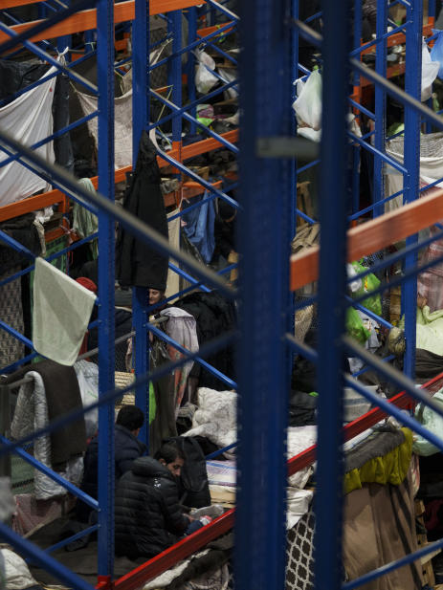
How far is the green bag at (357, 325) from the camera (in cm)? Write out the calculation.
Edge pixels: (346, 309), (366, 342)
Real size ≈ 30.1 cm
Size in the image = √((366 - 346)² + (342 - 309)²) = 39 px
Focal length ≈ 2780 px
Depth = focal length · real size / size in the image = 2780 · 30.1 / 39 = 2145.6 cm
